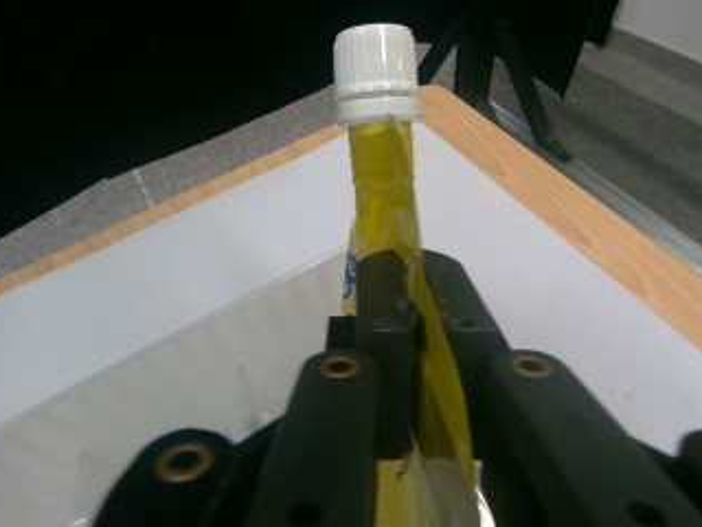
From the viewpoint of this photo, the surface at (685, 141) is 128 cm away.
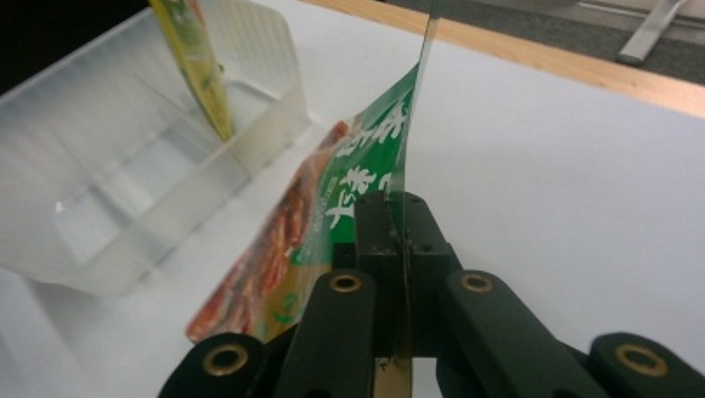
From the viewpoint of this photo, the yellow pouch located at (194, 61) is 23 cm away.
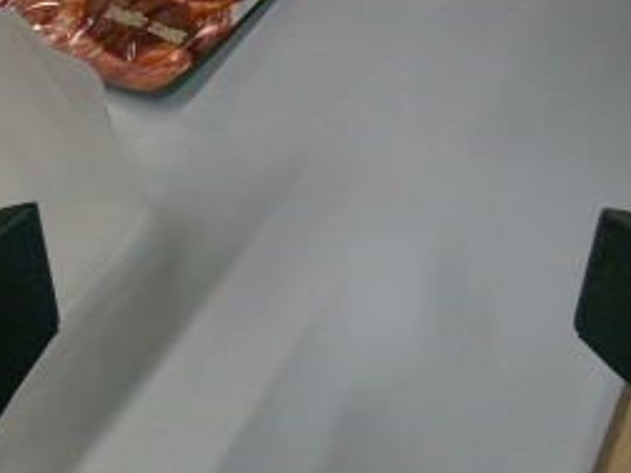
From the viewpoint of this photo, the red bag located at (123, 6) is 24 cm away.
